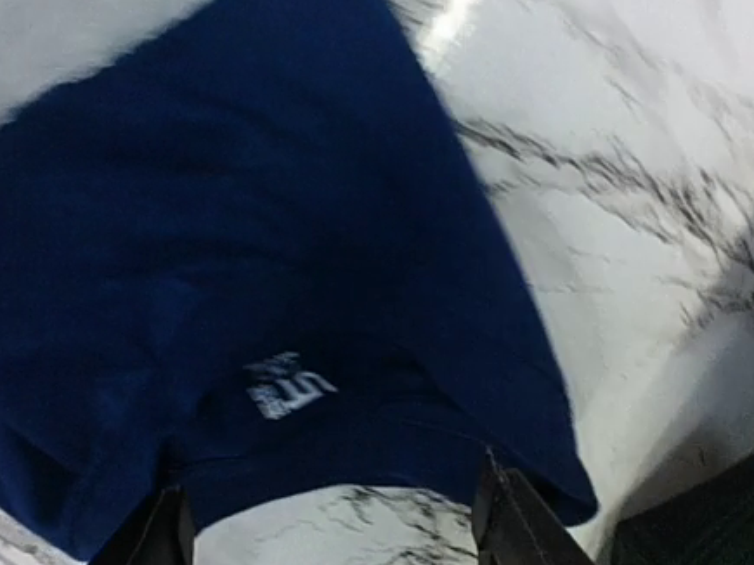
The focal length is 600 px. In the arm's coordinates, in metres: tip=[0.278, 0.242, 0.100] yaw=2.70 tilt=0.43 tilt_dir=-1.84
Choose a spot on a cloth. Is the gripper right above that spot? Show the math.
Cloth: at (170, 214)
Where the gripper would land: (337, 383)
Gap right in the image ≈ -0.047 m
Gap up in the image ≈ 0.051 m
Image right, in the arm's axes = (cos(yaw), sin(yaw)) = (cos(2.70), sin(2.70)) = (-0.904, 0.427)
Image up, in the arm's axes = (-sin(yaw), cos(yaw)) = (-0.427, -0.904)
Move = gap right * image right + gap up * image up = -0.047 * (-0.904, 0.427) + 0.051 * (-0.427, -0.904) = (0.021, -0.066) m
New position = tip + move = (0.278, 0.242) + (0.021, -0.066) = (0.299, 0.176) m
Length of the move = sqrt(0.021^2 + (-0.066)^2) = 0.069 m
Lined up (within 0.02 m)? 0.069 >= 0.02, so no
